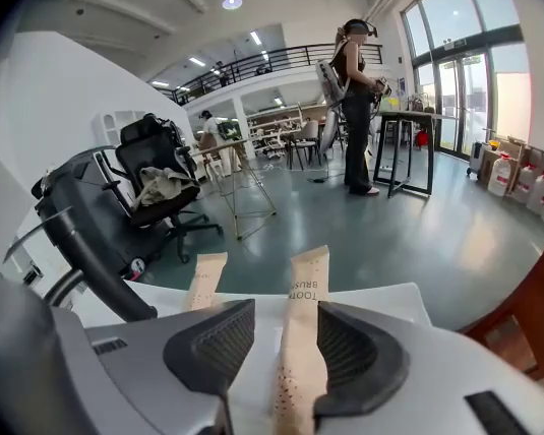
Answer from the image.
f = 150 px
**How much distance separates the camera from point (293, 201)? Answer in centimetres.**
152 centimetres

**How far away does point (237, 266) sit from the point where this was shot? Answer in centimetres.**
92 centimetres

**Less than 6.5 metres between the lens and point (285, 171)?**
yes

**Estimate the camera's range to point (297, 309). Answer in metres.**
0.13 metres

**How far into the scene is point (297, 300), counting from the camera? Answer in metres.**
0.13 metres

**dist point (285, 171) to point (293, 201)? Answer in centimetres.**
134 centimetres

